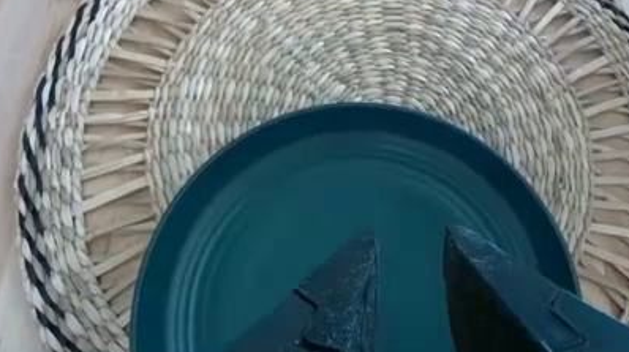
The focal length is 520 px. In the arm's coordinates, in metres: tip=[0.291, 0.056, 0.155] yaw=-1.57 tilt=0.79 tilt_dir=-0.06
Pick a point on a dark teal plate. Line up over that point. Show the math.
Dark teal plate: at (348, 169)
Where the gripper would land: (374, 336)
Gap right in the picture: about -0.015 m
Gap up in the picture: about 0.080 m
Picture right, in the arm's axes = (cos(yaw), sin(yaw)) = (cos(-1.57), sin(-1.57)) = (0.001, -1.000)
Picture up, in the arm's axes = (-sin(yaw), cos(yaw)) = (1.000, 0.001)
Move = gap right * picture right + gap up * picture up = -0.015 * (0.001, -1.000) + 0.080 * (1.000, 0.001) = (0.080, 0.015) m
Goal = tip + move = (0.291, 0.056) + (0.080, 0.015) = (0.371, 0.071) m
Length of the move = sqrt(0.080^2 + 0.015^2) = 0.081 m
Lined up before moving (within 0.02 m)? 0.081 >= 0.02, so no
